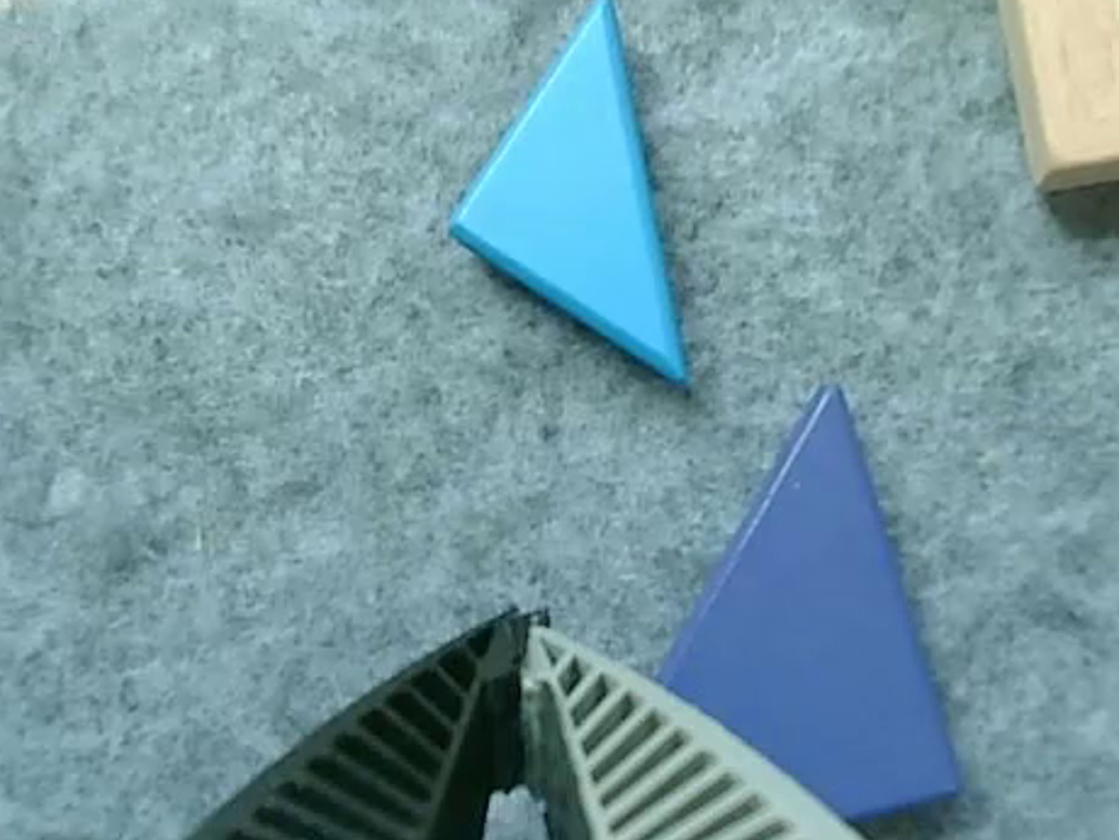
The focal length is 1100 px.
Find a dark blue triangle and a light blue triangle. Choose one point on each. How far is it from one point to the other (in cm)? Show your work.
Dark blue triangle: pixel (808, 617), depth ≈ 12.0 cm
Light blue triangle: pixel (575, 191), depth ≈ 12.8 cm
Gap in the image plane ≈ 5.5 cm
Depth gap = 12.8 − 12.0 = 0.8 cm
Total distance = √(gap in the image plane² + depth gap²) = √(5.5² + 0.8²) = 5.6 cm
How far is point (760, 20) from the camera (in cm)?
13.4
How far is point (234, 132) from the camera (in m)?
0.147
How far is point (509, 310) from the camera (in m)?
0.138
